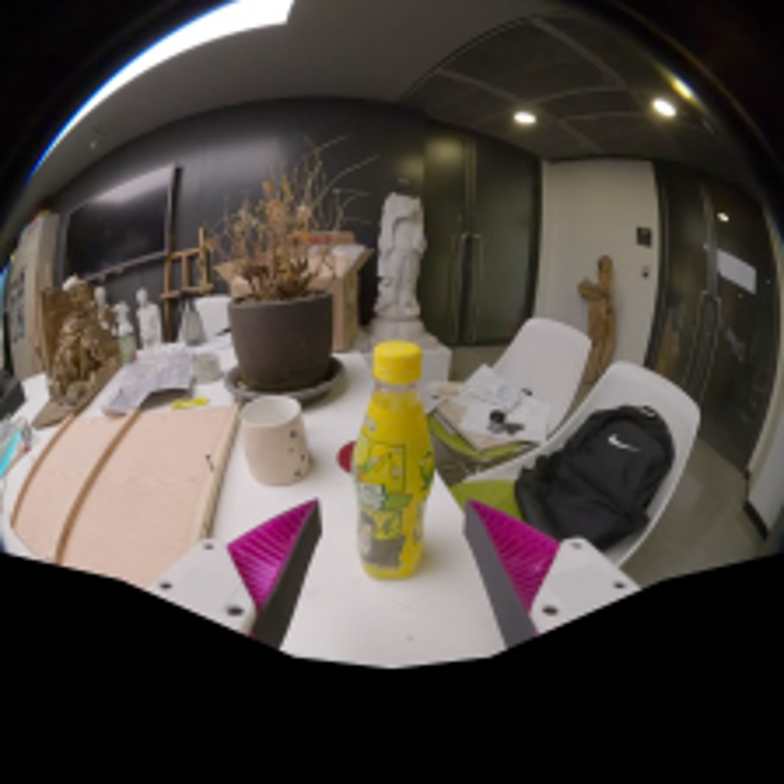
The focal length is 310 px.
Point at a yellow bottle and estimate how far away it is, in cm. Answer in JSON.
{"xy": [393, 467], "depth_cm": 20.4}
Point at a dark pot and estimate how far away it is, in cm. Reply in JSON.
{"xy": [281, 348], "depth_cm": 53.6}
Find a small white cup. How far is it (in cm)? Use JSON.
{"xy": [274, 432], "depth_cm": 34.9}
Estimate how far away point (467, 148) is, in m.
2.522
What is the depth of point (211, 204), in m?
1.895
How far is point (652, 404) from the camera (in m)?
0.608
